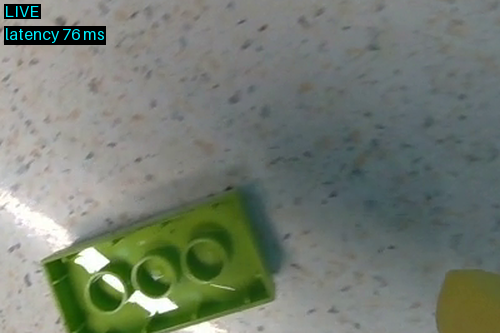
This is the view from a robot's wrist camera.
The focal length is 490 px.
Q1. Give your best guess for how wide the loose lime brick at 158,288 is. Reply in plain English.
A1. It measures about 0.033 m.

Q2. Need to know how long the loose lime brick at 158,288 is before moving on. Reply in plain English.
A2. Probably 0.064 m.

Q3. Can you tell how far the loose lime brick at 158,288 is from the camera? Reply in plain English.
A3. Depth: 0.145 m.

